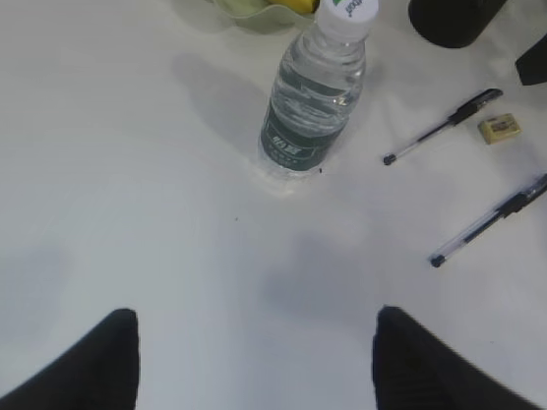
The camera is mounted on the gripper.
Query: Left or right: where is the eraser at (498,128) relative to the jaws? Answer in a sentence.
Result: In the photo, the eraser at (498,128) is found to the right of the gripper.
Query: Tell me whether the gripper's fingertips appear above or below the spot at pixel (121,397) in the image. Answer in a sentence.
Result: In the image, the gripper's fingertips are above the spot at pixel (121,397).
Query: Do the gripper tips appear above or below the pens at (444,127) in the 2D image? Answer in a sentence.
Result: In the 2D image, the gripper tips are below the pens at (444,127).
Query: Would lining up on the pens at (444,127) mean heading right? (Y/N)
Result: Y.
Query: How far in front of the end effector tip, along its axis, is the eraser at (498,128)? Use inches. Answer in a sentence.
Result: The eraser at (498,128) lies ahead of the gripper tips, along the gripper axis, by 14.0 in.
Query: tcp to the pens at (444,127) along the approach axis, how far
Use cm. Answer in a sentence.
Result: Measured along the approach axis, the fingertips are short of the pens at (444,127) by 35.7 cm.
